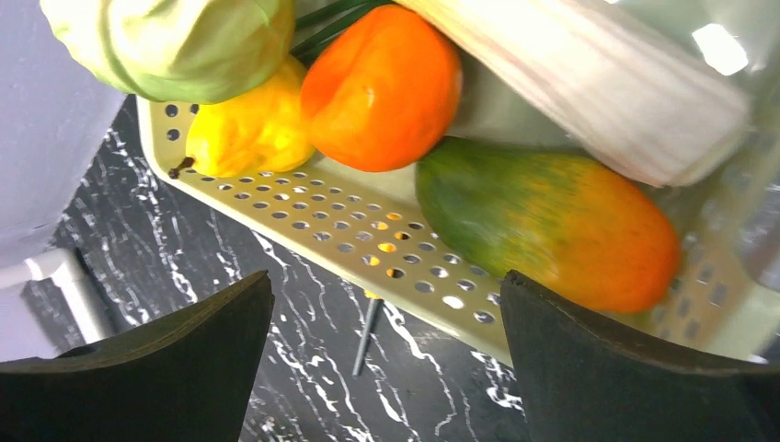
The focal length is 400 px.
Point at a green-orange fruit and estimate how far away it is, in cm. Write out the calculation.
Location: (552, 222)
Opposite edges: (416, 174), (679, 263)
Apparent size = sqrt((679 - 416)^2 + (263 - 174)^2) = 278 px
Actual size: about 11.5 cm
Depth = focal length * actual size / apparent size = 400 * 11.5 / 278 = 16.5 cm
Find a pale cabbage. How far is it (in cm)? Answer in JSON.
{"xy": [176, 38], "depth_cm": 13.7}
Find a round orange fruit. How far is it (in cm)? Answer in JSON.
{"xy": [382, 87], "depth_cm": 15.8}
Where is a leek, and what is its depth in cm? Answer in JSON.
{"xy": [599, 83], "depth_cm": 13.3}
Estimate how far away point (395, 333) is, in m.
0.30
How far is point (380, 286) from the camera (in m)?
0.18
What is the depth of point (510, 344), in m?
0.14
